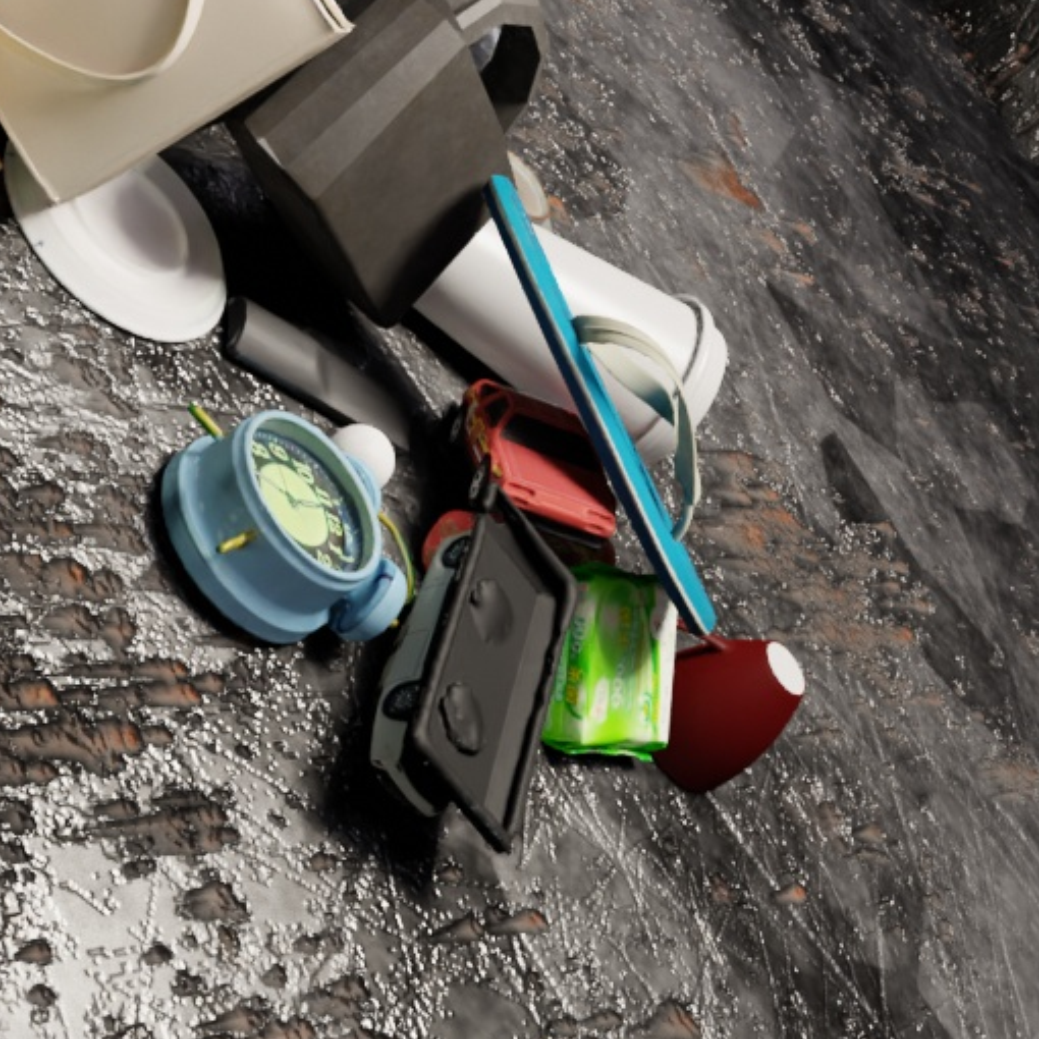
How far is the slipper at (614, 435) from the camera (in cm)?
109.7
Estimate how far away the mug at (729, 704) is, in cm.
116.3
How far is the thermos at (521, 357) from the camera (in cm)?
125.3
